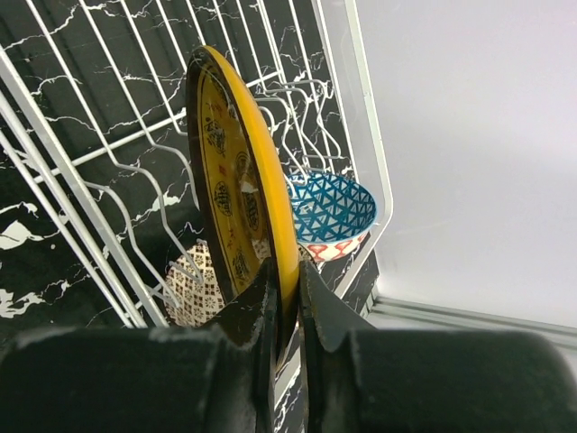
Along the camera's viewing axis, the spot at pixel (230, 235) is 20.5 centimetres out.
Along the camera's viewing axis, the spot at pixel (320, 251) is 31.0 centimetres out.
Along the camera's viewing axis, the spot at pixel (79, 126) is 24.3 centimetres out.
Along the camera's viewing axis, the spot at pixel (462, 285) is 63.3 centimetres out.
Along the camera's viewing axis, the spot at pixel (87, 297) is 25.1 centimetres out.
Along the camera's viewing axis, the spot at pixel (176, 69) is 30.6 centimetres out.
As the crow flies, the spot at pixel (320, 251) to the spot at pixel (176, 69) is 20.3 centimetres.
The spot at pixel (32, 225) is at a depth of 22.2 centimetres.
